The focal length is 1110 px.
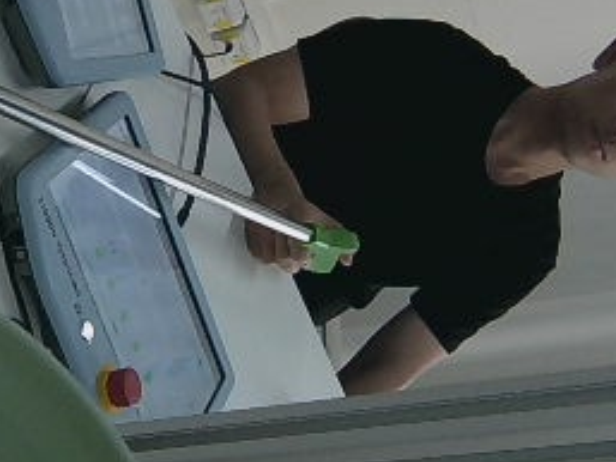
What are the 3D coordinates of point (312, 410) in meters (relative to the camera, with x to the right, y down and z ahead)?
(0.001, 0.074, 0.472)

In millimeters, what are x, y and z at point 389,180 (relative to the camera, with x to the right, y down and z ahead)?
(110, -69, 1538)

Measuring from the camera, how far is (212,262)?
111.3 cm

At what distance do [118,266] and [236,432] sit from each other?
408 millimetres

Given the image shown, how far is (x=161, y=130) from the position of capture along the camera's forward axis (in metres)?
1.060

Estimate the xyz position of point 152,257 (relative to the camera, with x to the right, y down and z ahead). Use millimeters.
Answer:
(-130, 22, 925)

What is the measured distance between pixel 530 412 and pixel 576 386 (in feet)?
0.068

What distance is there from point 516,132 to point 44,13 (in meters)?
0.864

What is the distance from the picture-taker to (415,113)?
1.527 m

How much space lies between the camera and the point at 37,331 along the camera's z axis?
784 millimetres

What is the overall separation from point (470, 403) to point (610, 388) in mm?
52

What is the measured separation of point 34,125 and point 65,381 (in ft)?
1.947

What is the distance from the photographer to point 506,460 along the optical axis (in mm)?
446

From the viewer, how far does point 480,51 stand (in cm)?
158.3

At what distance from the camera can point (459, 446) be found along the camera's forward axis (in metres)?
0.443

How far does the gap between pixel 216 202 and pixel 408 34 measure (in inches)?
25.73

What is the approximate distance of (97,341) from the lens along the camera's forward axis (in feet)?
2.671

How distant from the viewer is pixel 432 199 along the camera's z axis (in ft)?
5.101
